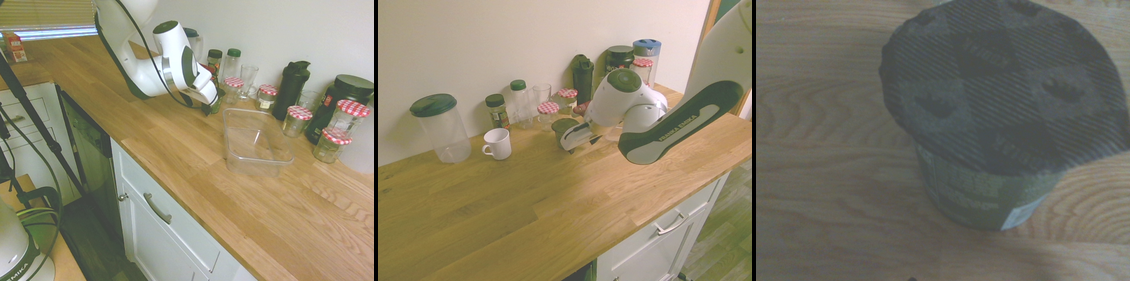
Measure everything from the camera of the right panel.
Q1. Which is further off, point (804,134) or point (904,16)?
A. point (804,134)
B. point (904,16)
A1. B.

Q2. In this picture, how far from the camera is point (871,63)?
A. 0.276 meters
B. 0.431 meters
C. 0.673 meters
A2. A.

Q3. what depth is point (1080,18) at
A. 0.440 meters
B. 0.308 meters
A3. B.

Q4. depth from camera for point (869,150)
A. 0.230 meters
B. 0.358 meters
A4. A.

